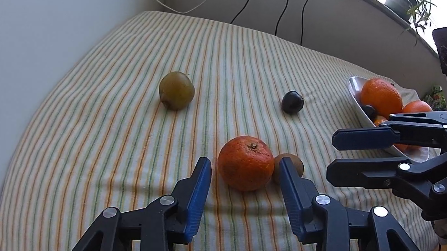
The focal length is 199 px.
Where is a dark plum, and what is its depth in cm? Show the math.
Pixel: (293, 102)
Opposite edges: (284, 95), (299, 111)
Size in the image = sqrt((299 - 284)^2 + (111 - 95)^2) = 22 px
Physical size: about 2.4 cm
Distance from the camera = focal length * physical size / size in the image = 199 * 2.4 / 22 = 21.7 cm
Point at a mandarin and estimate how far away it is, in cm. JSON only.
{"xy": [245, 167], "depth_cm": 12.0}
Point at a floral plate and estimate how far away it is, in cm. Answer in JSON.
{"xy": [357, 87], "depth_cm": 27.7}
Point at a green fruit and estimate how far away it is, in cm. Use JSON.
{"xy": [176, 90], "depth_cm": 16.3}
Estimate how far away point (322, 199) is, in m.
0.076
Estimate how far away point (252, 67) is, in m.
0.266
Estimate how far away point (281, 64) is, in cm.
29.4
